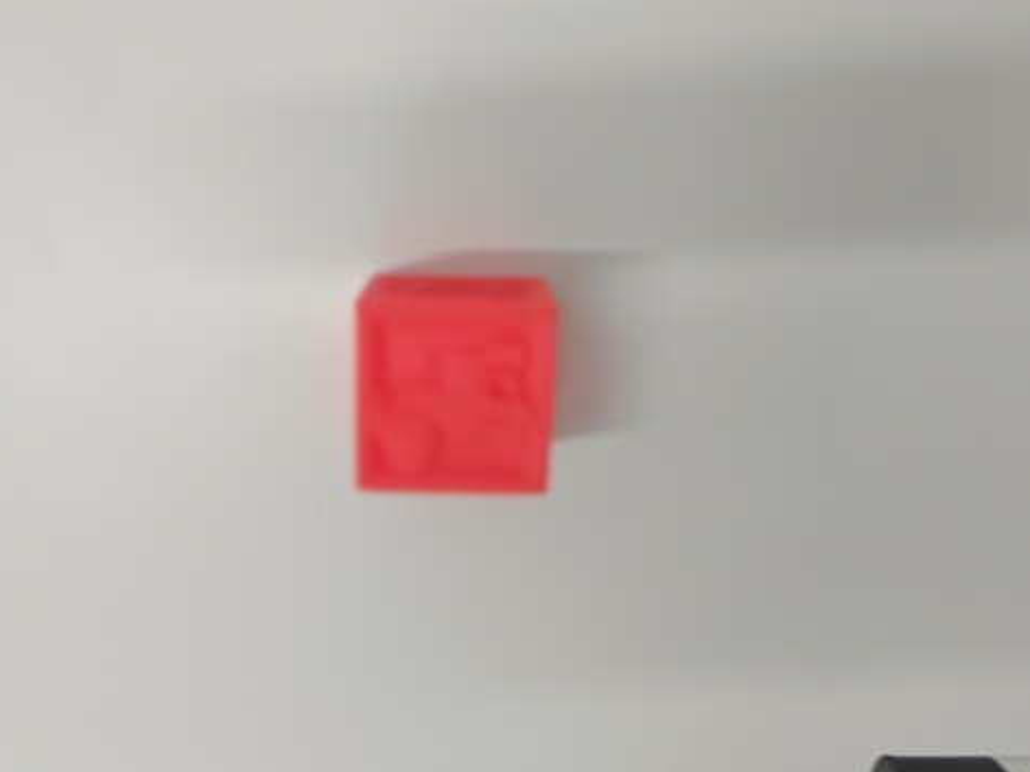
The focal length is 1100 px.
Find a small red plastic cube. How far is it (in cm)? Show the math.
Pixel: (455, 383)
Endpoints: (359, 382), (552, 386)
Size in pixels = √((552 - 359)² + (386 - 382)²) = 193 px
Real size ≈ 5.2 cm
Distance from the camera = focal length · real size / size in pixels = 1100 · 5.2 / 193 = 29.6 cm
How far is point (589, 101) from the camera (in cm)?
32.6
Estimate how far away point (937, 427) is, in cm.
35.1
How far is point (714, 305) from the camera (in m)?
0.342
